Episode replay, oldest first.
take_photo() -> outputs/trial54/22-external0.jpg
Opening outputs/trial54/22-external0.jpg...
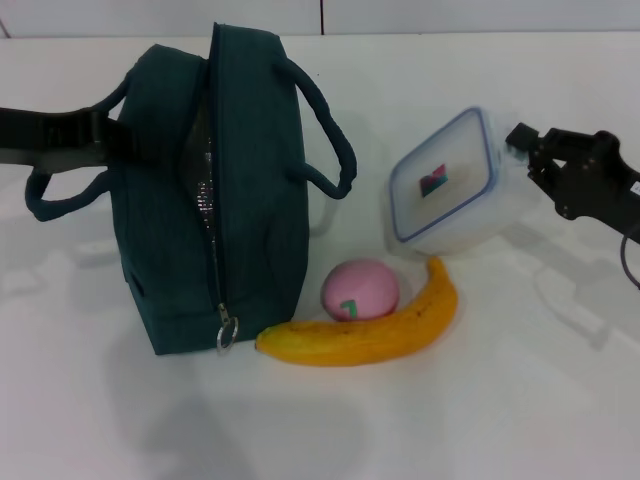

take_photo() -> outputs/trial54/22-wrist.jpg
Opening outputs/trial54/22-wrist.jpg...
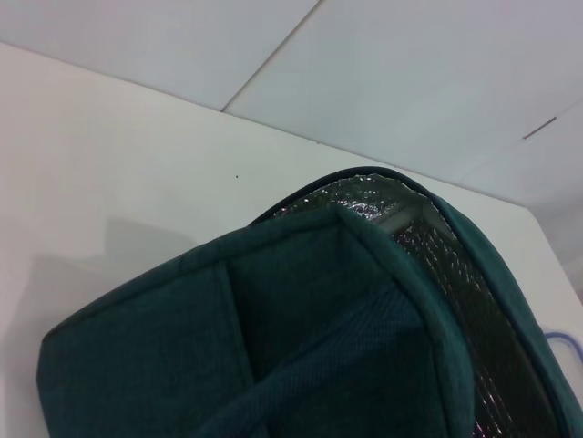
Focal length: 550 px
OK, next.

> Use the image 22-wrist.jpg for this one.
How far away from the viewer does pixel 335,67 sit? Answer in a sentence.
The photo places pixel 335,67 at a depth of 47.4 centimeters.
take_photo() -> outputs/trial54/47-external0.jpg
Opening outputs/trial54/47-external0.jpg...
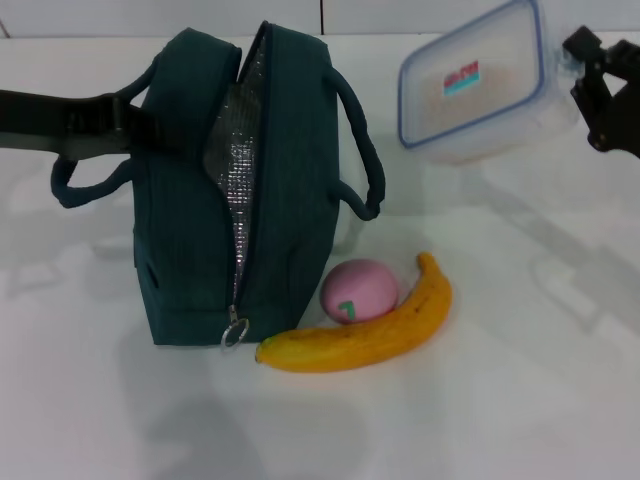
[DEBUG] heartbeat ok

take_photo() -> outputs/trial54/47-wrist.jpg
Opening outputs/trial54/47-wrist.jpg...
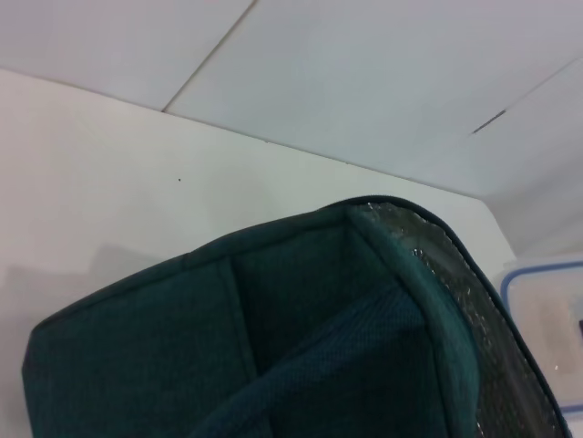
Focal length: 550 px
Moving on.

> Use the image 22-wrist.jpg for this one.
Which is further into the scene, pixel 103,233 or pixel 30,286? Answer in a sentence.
Of pixel 103,233 and pixel 30,286, the one sitting further away is pixel 103,233.
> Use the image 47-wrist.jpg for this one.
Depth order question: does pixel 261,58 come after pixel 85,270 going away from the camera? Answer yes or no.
Yes.
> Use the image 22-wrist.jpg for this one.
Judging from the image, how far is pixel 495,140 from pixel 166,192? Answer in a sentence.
distance from pixel 495,140 to pixel 166,192 is roughly 43.0 centimeters
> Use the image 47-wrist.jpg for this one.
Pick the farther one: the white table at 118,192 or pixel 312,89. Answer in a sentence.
Measured from the camera, the farther of the white table at 118,192 and pixel 312,89 is pixel 312,89.
